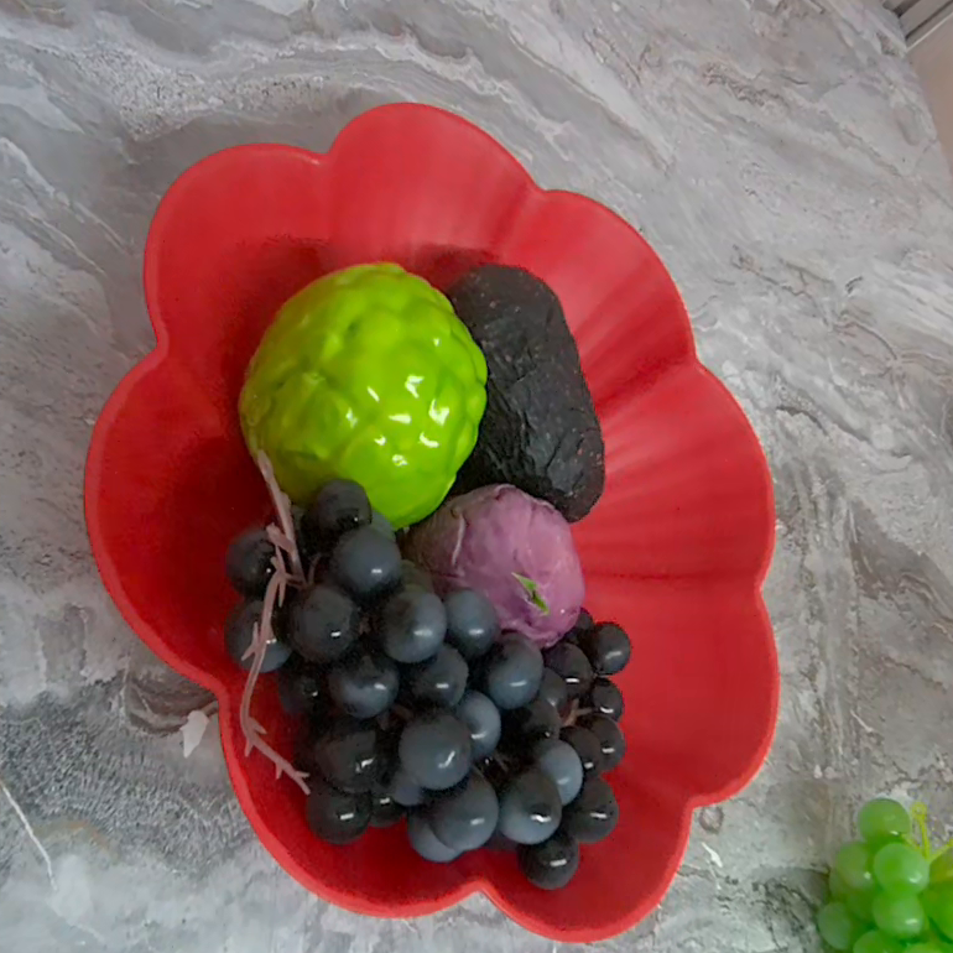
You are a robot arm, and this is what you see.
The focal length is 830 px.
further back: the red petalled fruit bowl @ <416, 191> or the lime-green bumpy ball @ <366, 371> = the red petalled fruit bowl
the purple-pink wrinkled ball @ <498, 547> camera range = 25.3 centimeters
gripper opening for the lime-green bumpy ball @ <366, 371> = 6.6 centimeters
